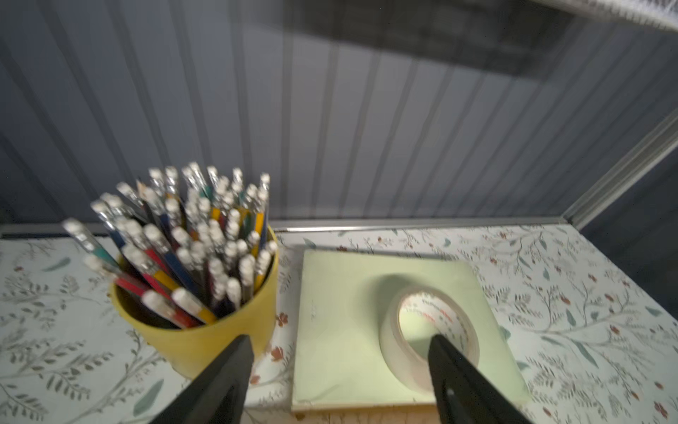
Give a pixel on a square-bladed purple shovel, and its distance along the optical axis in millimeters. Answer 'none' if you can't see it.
none
